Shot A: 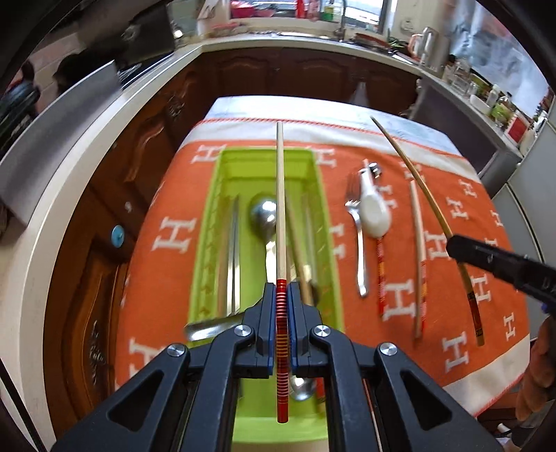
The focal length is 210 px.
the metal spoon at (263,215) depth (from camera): 0.234 m
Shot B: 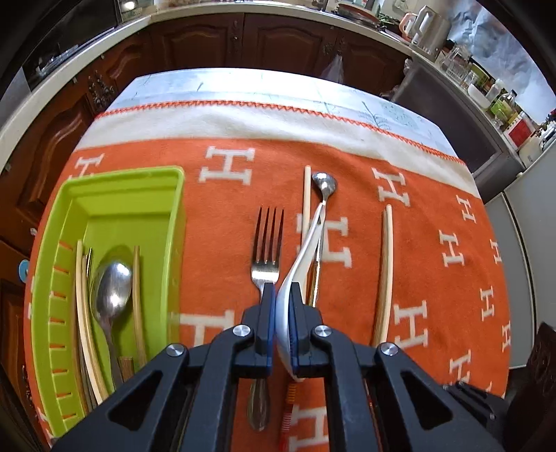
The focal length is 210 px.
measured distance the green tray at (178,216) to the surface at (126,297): 0.068 m
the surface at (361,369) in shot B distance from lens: 0.063 m
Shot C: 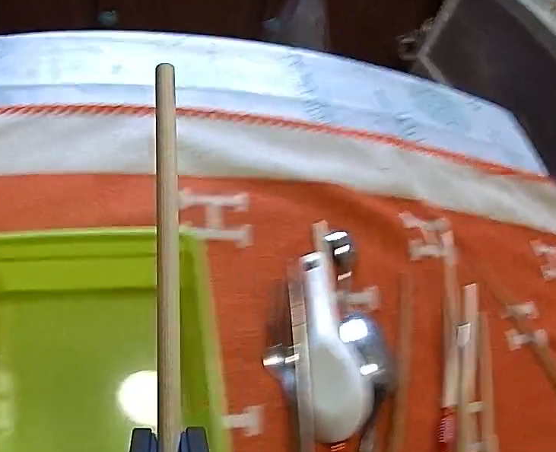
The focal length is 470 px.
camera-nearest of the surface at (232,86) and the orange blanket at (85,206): the orange blanket at (85,206)
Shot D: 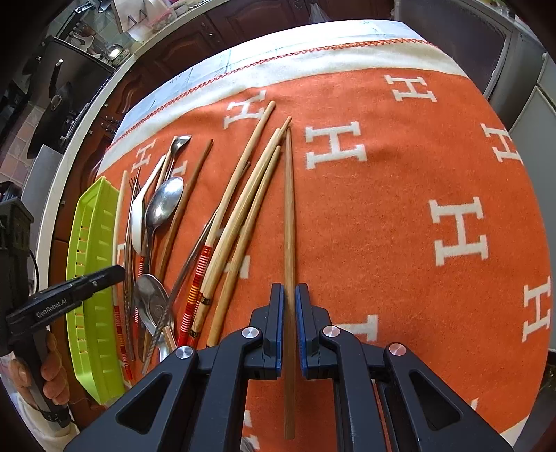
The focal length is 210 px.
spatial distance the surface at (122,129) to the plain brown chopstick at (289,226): 0.501 m
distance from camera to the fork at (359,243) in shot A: 0.236 m
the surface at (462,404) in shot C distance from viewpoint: 0.286 m
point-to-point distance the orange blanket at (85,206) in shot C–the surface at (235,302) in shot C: 0.115 m
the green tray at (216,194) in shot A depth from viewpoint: 0.227 m
